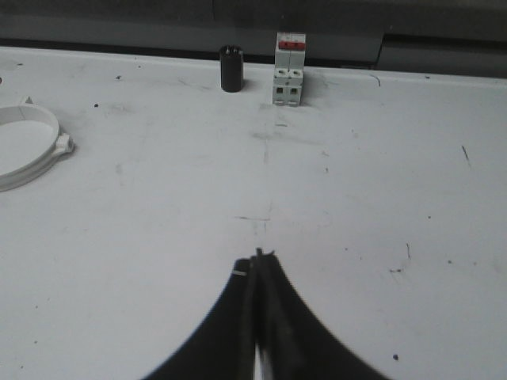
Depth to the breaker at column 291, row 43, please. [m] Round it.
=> Depth: 0.47 meters.
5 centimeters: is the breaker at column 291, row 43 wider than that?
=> No
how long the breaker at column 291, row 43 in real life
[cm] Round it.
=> close to 9 centimeters
